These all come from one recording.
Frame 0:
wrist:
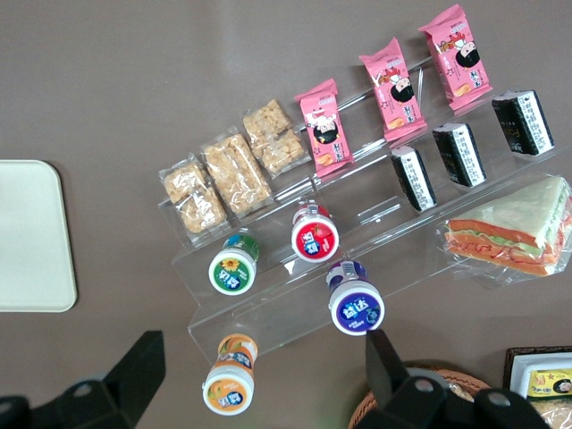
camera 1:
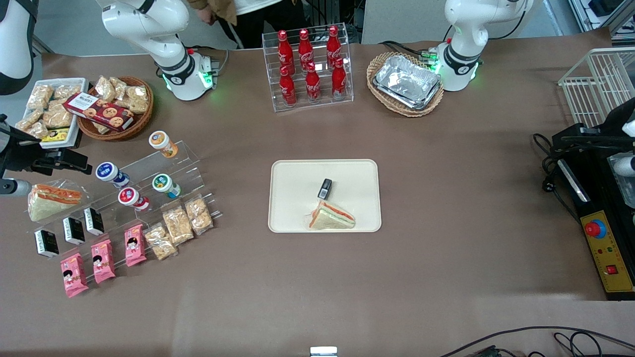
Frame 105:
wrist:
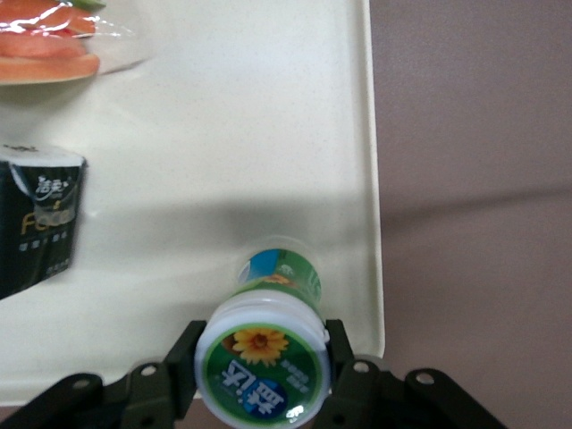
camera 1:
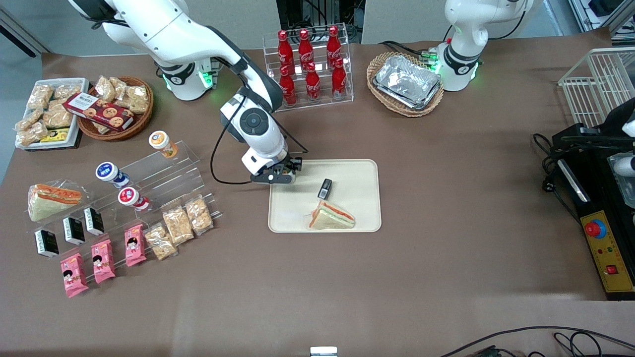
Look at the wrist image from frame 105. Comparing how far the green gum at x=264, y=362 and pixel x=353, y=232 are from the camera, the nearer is the green gum at x=264, y=362.
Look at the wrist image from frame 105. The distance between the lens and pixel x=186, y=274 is 0.214 metres.
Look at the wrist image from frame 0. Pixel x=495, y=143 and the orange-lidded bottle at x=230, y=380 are 0.504 metres apart.
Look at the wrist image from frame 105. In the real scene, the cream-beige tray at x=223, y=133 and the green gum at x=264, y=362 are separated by 0.125 metres, point to point.
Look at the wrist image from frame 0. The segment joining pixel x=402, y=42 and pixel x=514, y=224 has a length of 0.322 metres.
